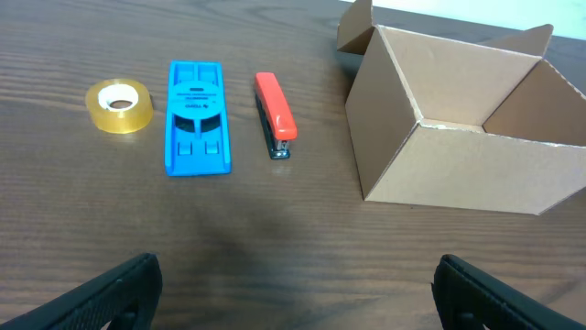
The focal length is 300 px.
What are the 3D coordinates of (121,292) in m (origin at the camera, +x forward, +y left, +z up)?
(0.076, 0.045, -0.033)

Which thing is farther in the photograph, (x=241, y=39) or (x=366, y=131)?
(x=241, y=39)

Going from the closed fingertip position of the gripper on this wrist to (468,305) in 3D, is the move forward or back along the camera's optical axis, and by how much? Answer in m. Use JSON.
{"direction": "back", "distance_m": 0.018}

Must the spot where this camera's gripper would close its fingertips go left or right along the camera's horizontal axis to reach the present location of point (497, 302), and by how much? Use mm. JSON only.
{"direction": "right", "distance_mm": 47}

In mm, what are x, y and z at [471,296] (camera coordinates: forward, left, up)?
(76, -45, -34)

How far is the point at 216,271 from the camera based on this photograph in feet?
0.674

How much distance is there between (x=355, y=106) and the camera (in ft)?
1.032

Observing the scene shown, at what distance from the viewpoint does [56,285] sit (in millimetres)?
182

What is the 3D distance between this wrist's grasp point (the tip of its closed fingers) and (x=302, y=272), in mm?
129

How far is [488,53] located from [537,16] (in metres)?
0.523

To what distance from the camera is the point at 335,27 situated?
0.482 m

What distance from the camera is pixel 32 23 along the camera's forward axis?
339mm

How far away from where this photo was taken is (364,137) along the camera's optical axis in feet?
0.919

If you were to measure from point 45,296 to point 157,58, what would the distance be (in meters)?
0.262

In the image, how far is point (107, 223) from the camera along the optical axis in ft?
0.696

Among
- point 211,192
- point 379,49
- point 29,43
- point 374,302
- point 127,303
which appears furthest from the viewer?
point 29,43

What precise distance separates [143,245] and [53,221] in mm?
64

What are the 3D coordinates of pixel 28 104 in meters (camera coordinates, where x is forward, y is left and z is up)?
(0.266, 0.241, 0.055)

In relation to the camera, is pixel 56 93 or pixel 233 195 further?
pixel 56 93

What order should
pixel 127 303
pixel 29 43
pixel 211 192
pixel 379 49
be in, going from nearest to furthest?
pixel 127 303 < pixel 211 192 < pixel 379 49 < pixel 29 43

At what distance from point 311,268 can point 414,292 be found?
0.080 metres

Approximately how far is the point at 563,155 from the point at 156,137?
0.332 m

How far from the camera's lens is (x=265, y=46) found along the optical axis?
40.5 cm

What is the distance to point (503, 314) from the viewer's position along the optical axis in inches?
2.54

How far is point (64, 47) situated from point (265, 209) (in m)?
0.295

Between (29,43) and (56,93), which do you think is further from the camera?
(29,43)

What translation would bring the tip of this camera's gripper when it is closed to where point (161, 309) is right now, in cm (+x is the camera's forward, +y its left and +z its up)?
(8.9, 8.3, -5.6)
